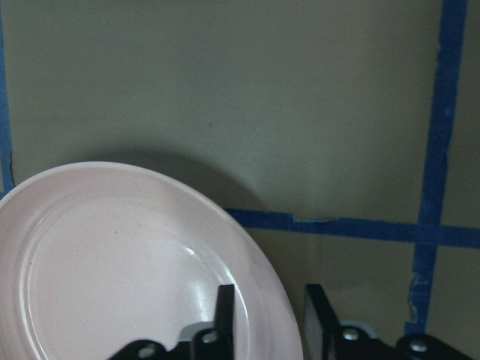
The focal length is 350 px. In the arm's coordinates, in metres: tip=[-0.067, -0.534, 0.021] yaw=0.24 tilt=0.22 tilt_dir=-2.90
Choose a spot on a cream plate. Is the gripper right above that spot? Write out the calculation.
Cream plate: pixel (117, 255)
Where the gripper would land: (273, 291)
Error right in the picture ≈ -0.094 m
Error up in the picture ≈ 0.011 m
Picture right, in the arm's axes = (cos(yaw), sin(yaw)) = (cos(0.24), sin(0.24)) = (0.971, 0.238)
Picture up, in the arm's axes = (-sin(yaw), cos(yaw)) = (-0.238, 0.971)
Move = error right * picture right + error up * picture up = -0.094 * (0.971, 0.238) + 0.011 * (-0.238, 0.971) = (-0.094, -0.012) m
Target = tip + move = (-0.067, -0.534) + (-0.094, -0.012) = (-0.161, -0.546) m
Distance to move = sqrt((-0.094)^2 + (-0.012)^2) = 0.095 m
Lined up (within 0.02 m)? 0.095 >= 0.02, so no
